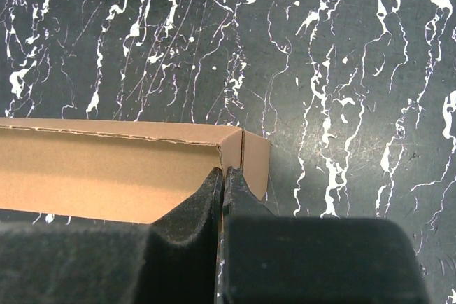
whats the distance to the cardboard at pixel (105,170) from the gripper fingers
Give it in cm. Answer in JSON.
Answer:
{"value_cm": 8.9}
